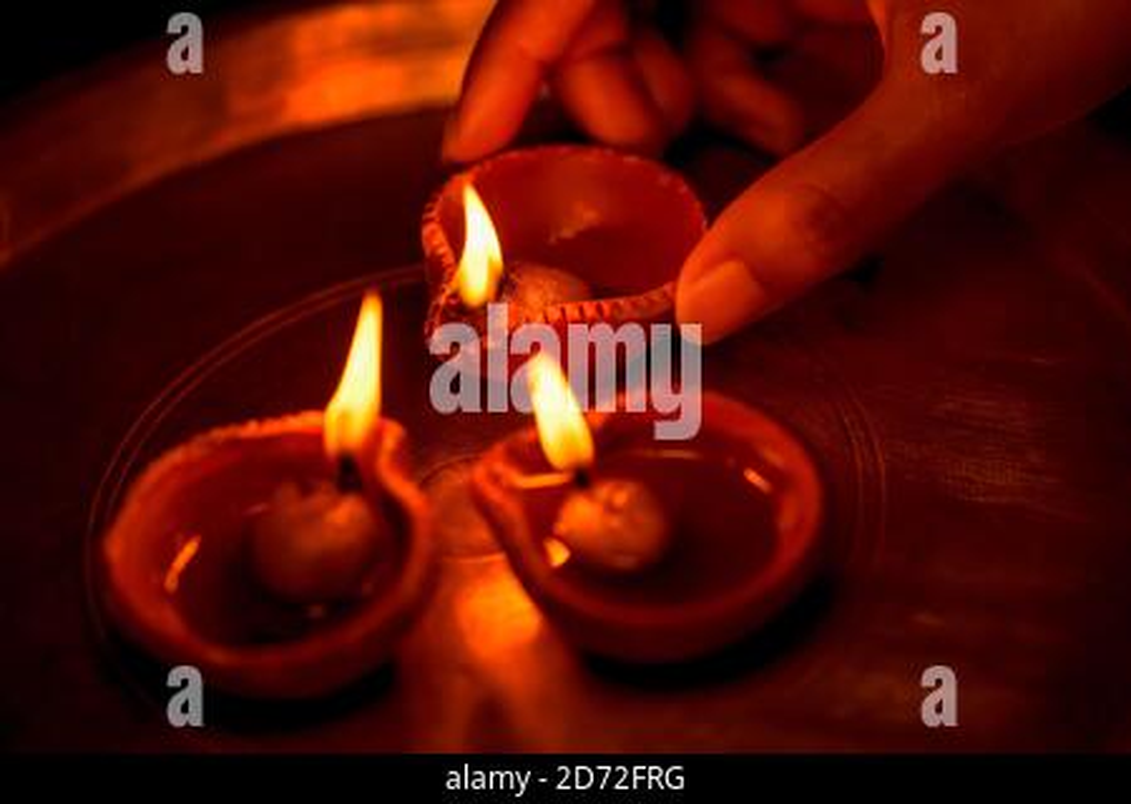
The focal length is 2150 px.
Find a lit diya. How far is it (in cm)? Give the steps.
Position in the image: (280, 546)
Edges: (149, 651), (405, 435)
Apparent span = sqrt((405 - 149)**2 + (651 - 435)**2) = 335 px
Physical span ~ 6.0 cm
Depth = focal length * physical span / apparent span = 2150 * 6.0 / 335 = 38.5 cm
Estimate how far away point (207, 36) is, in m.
0.525
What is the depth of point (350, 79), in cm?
53.0
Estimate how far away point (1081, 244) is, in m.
0.465
